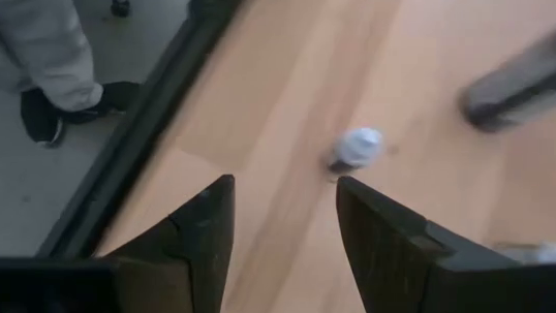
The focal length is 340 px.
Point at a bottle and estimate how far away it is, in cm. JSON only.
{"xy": [539, 82], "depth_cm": 15.8}
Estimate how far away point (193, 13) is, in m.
0.209
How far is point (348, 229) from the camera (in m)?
0.099
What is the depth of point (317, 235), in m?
0.182
